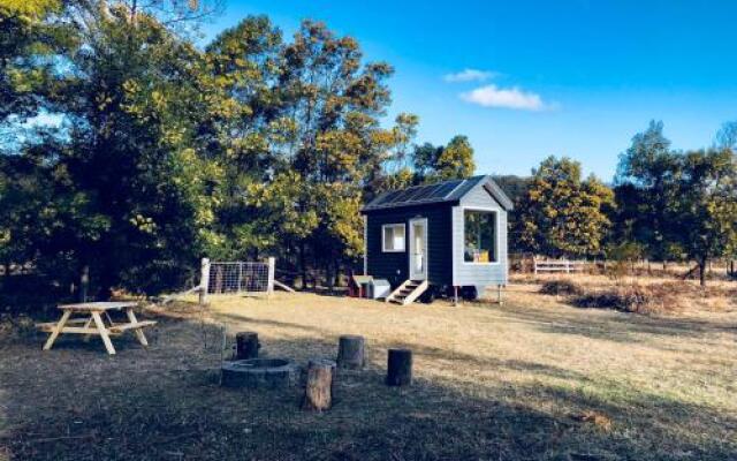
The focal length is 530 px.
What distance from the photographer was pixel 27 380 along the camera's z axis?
22.3 ft

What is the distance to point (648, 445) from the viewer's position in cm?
461

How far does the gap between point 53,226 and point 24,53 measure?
3688mm

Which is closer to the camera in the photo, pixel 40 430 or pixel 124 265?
pixel 40 430

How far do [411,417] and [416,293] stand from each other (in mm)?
12861

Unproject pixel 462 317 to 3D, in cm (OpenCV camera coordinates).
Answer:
(253, 234, 1418)

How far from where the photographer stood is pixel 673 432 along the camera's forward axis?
4949 millimetres

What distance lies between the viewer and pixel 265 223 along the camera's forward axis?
20172mm

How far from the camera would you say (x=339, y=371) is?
24.1ft

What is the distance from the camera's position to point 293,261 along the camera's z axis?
86.2 feet

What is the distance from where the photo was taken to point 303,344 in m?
9.70

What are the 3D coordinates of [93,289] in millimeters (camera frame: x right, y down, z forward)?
(-8730, 1885, 16750)

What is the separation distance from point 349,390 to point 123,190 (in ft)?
30.9

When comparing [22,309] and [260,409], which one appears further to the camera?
[22,309]

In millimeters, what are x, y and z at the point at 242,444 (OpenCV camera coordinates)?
(-1086, 1840, 4539)

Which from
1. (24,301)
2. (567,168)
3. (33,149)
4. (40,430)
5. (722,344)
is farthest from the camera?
(567,168)

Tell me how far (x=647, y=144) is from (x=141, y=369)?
4174 centimetres

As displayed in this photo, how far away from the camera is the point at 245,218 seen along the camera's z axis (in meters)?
19.9

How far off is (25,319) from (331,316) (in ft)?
23.6

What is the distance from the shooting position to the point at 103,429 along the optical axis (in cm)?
489

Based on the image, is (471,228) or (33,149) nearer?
(33,149)

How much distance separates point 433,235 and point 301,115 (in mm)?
11607

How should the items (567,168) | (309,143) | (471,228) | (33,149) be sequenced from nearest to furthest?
(33,149) < (309,143) < (471,228) < (567,168)
